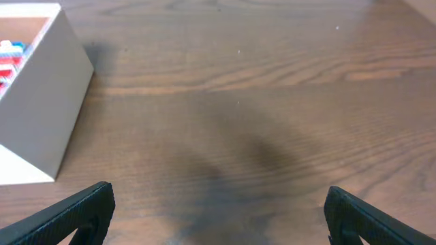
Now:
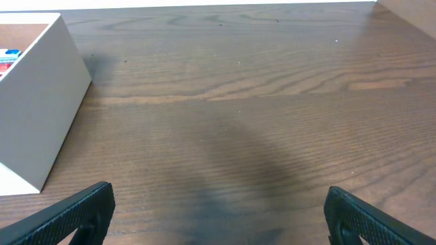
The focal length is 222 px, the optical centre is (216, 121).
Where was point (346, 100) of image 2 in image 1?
[342, 91]
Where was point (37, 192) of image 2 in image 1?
[52, 180]
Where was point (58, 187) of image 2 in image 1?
[70, 176]
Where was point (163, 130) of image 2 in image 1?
[165, 121]
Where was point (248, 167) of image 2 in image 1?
[245, 157]
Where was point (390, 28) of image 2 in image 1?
[392, 13]
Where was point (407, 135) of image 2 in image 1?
[397, 126]
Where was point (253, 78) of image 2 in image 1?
[252, 68]
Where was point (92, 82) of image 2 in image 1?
[94, 72]
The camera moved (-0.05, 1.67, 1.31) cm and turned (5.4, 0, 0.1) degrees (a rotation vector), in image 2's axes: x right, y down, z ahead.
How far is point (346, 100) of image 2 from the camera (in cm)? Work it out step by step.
In image 1: (342, 91)
Lens distortion: small
Without the rotation = (342, 91) rotated by (-5.4, 0, -0.1) degrees = (341, 112)
Disparity in y = 112 - 100 = 12 px
Pixels from centre = 112 - 121 = -9 px
Depth = (focal length * move down - pixels from centre * move ahead) / disparity = (222 * 1.67 - (-9) * 1.31) / 12 = (370.74 - (-11.79)) / 12 = 382.53 / 12 = 31.9 cm
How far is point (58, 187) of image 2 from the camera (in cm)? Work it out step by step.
In image 1: (70, 176)
Lens distortion: small
Without the rotation = (70, 176) rotated by (-5.4, 0, -0.1) degrees = (66, 199)
Disparity in y = 199 - 187 = 12 px
Pixels from centre = 199 - 121 = 78 px
Depth = (focal length * move down - pixels from centre * move ahead) / disparity = (222 * 1.67 - 78 * 1.31) / 12 = (370.74 - 102.18) / 12 = 268.56 / 12 = 22.4 cm
